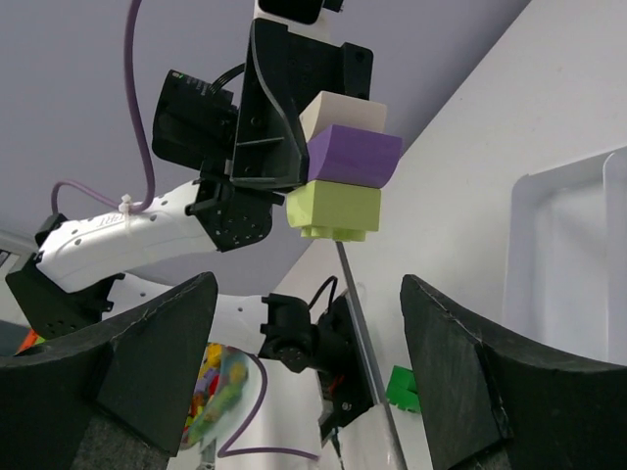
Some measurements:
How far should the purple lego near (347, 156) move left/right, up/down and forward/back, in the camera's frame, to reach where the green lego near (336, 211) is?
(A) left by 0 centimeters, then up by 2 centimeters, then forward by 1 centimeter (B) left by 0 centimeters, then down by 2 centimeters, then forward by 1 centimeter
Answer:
(B) left by 0 centimeters, then down by 2 centimeters, then forward by 1 centimeter
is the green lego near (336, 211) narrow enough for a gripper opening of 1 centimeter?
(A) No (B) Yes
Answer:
(A) No
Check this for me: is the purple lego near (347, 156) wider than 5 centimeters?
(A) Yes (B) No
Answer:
(B) No
